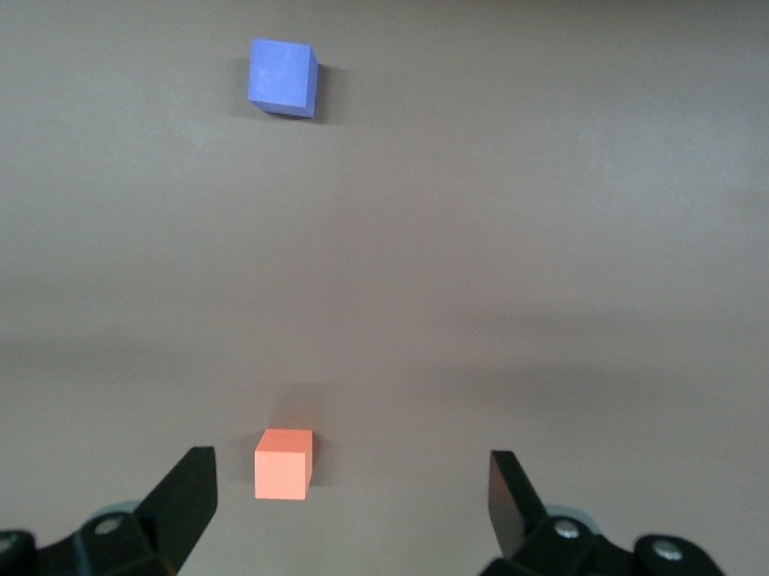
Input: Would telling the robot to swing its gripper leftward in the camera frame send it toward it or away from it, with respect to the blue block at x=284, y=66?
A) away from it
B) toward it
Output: B
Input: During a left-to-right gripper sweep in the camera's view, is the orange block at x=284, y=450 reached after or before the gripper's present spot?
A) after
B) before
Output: B
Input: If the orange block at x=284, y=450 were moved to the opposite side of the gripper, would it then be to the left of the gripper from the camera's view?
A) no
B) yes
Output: A
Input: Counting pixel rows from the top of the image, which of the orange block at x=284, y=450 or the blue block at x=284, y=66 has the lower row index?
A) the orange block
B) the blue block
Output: B
